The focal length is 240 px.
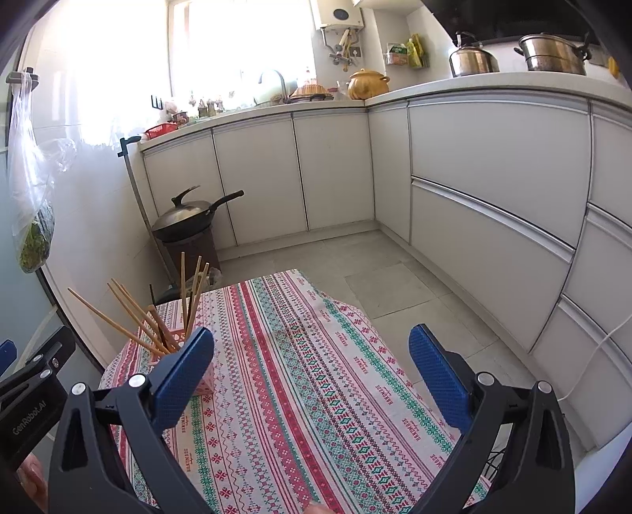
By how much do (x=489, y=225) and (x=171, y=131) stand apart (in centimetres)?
150.0

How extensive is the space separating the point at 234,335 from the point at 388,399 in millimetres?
310

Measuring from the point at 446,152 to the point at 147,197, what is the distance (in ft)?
4.34

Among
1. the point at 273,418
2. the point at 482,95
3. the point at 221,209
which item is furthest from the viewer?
the point at 221,209

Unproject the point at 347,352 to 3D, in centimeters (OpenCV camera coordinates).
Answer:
(6.2, 15.7, 39.7)

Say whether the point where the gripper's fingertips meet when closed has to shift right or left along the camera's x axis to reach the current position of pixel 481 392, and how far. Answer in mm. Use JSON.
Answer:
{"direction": "right", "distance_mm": 55}

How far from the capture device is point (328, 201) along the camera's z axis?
129.0cm

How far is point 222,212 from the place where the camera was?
1.19 m

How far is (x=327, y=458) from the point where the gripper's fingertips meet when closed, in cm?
24.1

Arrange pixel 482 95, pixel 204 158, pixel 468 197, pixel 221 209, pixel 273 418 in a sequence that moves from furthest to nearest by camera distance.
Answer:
1. pixel 221 209
2. pixel 204 158
3. pixel 468 197
4. pixel 482 95
5. pixel 273 418

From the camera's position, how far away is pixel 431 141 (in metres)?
0.70

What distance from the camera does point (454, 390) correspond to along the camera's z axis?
0.07 meters

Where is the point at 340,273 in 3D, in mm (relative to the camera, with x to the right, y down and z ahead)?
(130, 56, 1103)

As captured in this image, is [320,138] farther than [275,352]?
Yes

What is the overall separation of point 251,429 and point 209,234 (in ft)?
2.98

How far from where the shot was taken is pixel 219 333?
1.511 feet

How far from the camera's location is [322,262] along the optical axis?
1214mm

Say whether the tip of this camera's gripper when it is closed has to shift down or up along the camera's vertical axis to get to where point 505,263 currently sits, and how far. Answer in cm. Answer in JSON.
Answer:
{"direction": "up", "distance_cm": 3.2}

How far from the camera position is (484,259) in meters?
0.61

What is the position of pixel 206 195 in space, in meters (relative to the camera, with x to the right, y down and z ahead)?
(-0.535, -0.337, 1.126)

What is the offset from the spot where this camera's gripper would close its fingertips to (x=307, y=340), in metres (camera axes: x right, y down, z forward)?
(-0.010, 0.109, 0.307)

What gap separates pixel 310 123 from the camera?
107.5 centimetres

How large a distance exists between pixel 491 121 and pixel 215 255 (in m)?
1.20

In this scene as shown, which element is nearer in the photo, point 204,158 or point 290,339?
point 290,339

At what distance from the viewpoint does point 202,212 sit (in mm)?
908

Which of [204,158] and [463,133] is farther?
[204,158]

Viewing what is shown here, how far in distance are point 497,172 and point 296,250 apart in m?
1.06
